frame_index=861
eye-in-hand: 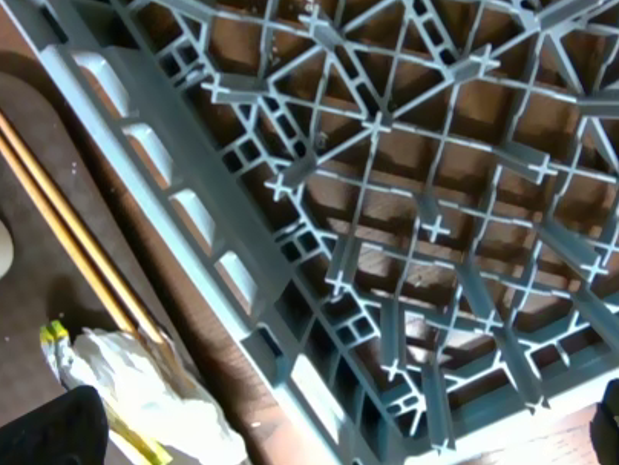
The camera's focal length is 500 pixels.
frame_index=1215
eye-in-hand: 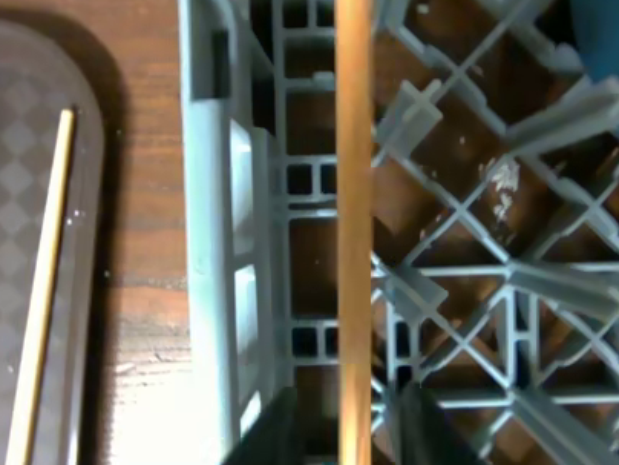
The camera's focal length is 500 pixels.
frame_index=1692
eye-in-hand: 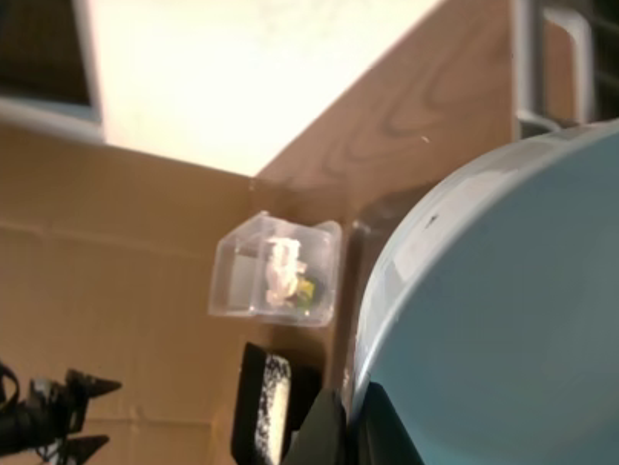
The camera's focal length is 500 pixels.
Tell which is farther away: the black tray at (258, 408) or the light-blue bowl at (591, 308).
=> That's the black tray.
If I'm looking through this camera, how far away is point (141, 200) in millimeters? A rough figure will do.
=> Around 1195 mm.
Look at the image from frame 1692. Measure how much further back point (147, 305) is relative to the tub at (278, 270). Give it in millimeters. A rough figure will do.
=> 461 mm, approximately.
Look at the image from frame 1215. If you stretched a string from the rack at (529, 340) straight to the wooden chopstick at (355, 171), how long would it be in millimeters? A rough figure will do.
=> It comes to 153 mm.
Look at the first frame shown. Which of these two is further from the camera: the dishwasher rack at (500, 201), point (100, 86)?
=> The dishwasher rack at (500, 201), by depth.
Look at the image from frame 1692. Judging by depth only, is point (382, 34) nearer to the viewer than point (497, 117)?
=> Nope
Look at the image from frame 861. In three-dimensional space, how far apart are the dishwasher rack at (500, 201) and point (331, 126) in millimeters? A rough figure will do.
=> Just about 115 mm.
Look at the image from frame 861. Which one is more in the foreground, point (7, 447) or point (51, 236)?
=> Point (7, 447) is the nearer one.
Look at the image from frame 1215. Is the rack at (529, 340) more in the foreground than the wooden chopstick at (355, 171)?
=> Nope
